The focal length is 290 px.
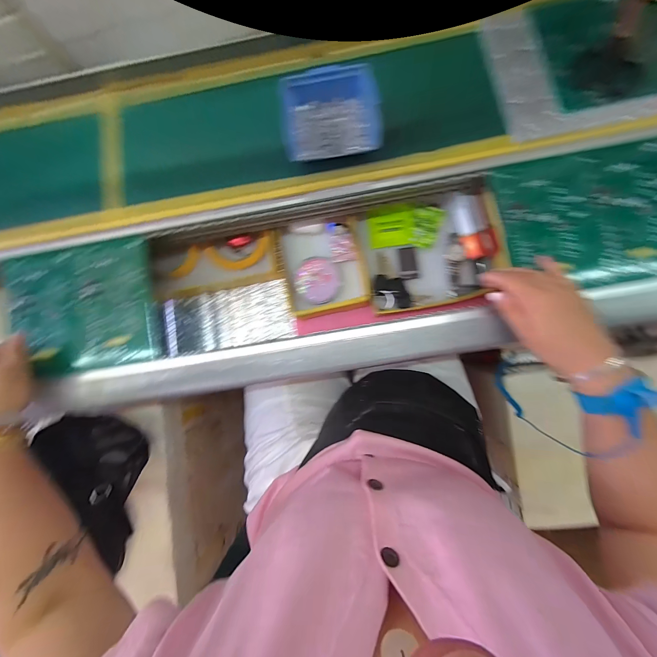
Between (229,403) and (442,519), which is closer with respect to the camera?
(442,519)

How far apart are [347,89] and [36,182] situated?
493mm

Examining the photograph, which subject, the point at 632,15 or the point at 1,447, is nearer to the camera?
the point at 1,447

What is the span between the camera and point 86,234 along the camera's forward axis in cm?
38.7

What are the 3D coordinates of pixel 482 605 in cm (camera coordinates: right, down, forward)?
(9.9, 17.9, 18.8)

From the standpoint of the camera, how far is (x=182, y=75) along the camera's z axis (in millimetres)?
373

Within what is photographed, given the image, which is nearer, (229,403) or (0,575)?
(0,575)

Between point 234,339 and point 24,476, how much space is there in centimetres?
27.7

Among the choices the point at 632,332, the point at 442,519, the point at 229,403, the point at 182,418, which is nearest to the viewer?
the point at 442,519

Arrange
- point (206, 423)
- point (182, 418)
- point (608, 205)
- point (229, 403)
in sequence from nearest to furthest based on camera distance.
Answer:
point (608, 205) < point (182, 418) < point (206, 423) < point (229, 403)

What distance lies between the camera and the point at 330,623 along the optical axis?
19.2 cm

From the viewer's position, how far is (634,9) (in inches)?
14.15

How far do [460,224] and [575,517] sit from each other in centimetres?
52.0

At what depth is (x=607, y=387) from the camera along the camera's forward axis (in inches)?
10.27

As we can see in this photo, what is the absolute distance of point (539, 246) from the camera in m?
0.355

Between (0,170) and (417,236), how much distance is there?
0.631 meters

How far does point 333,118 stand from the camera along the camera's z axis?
361 millimetres

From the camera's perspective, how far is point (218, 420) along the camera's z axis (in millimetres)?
824

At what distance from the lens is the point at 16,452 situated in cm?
32.0

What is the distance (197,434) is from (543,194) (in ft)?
2.684

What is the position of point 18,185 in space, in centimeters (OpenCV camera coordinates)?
(-47.8, -22.0, 44.9)

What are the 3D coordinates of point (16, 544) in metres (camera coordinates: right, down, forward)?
(-0.308, 0.214, 0.288)

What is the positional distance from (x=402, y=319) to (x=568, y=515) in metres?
0.475
